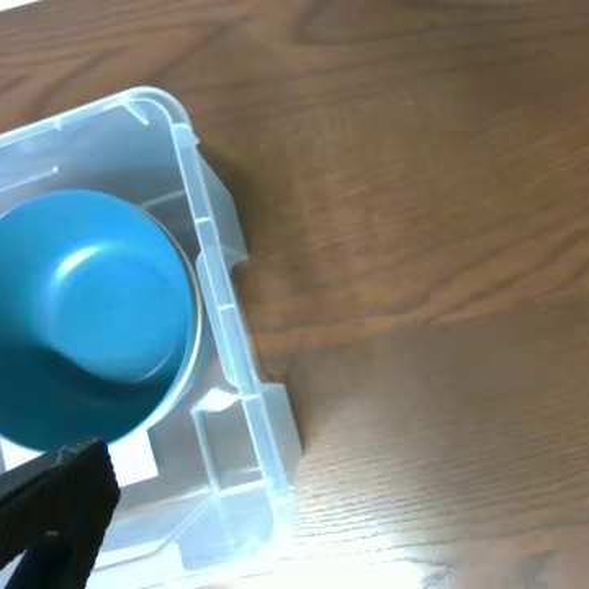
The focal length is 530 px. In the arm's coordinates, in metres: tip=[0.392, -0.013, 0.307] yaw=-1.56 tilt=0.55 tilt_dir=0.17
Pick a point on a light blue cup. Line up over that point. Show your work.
Light blue cup: pixel (72, 305)
Spot straight below the gripper: (400, 384)
Gap right in the picture ~ -0.242 m
Gap up in the picture ~ 0.057 m
Picture right, in the arm's axes = (cos(yaw), sin(yaw)) = (cos(-1.56), sin(-1.56)) = (0.011, -1.000)
Picture up, in the arm's axes = (-sin(yaw), cos(yaw)) = (1.000, 0.011)
Move = gap right * picture right + gap up * picture up = -0.242 * (0.011, -1.000) + 0.057 * (1.000, 0.011) = (0.054, 0.243) m
New position = tip + move = (0.392, -0.013) + (0.054, 0.243) = (0.446, 0.230) m
Length of the move = sqrt(0.054**2 + 0.243**2) = 0.249 m
Lined up to begin with (within 0.02 m)? 0.249 >= 0.02, so no
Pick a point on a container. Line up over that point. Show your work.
Container: pixel (206, 467)
Spot straight below the gripper: (400, 384)
Gap right in the picture ~ -0.150 m
Gap up in the picture ~ -0.065 m
Picture right, in the arm's axes = (cos(yaw), sin(yaw)) = (cos(-1.56), sin(-1.56)) = (0.011, -1.000)
Picture up, in the arm's axes = (-sin(yaw), cos(yaw)) = (1.000, 0.011)
Move = gap right * picture right + gap up * picture up = -0.150 * (0.011, -1.000) + (-0.065) * (1.000, 0.011) = (-0.067, 0.149) m
New position = tip + move = (0.392, -0.013) + (-0.067, 0.149) = (0.325, 0.136) m
Length of the move = sqrt((-0.067)**2 + 0.149**2) = 0.163 m
Lined up to begin with (within 0.02 m)? 0.163 >= 0.02, so no
